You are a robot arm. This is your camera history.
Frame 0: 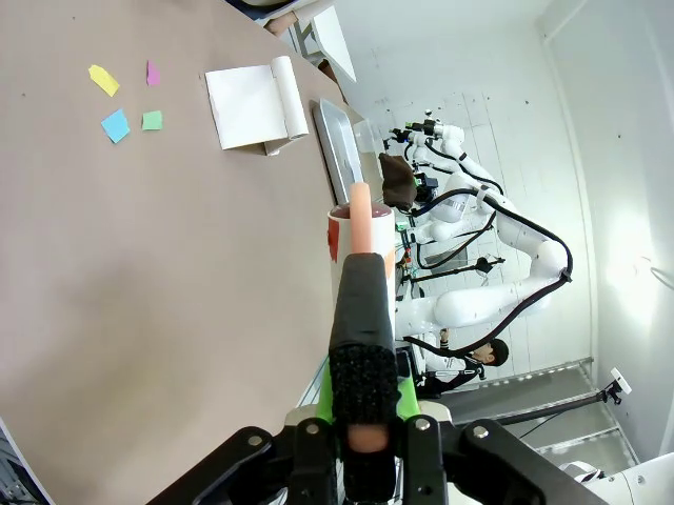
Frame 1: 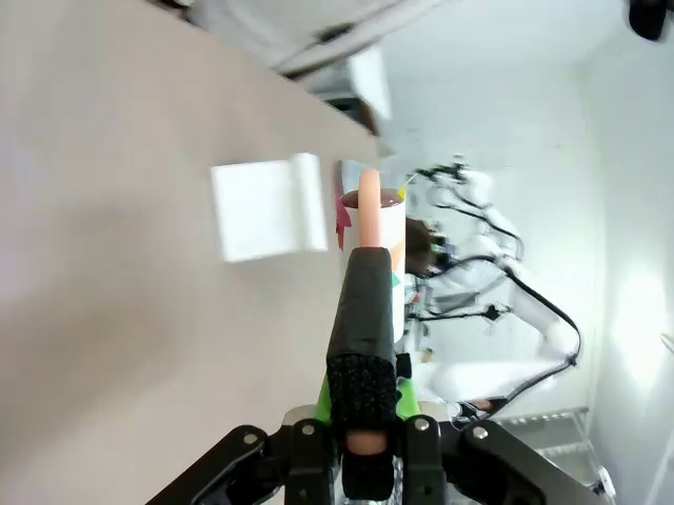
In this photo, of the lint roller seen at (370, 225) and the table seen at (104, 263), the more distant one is the table.
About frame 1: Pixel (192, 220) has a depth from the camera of 13.7 inches.
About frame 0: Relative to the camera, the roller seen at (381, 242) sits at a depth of 7.6 inches.
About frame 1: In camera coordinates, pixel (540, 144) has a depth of 134.4 inches.
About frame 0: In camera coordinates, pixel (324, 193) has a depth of 31.6 inches.
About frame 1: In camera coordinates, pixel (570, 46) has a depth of 108.5 inches.
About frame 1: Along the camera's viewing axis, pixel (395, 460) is 4.1 inches out.
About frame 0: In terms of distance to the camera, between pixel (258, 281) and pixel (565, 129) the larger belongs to pixel (565, 129).
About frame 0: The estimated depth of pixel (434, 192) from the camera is 46.1 inches.
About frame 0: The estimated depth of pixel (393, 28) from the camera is 133.6 inches.
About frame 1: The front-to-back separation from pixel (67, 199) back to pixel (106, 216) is 1.4 inches.
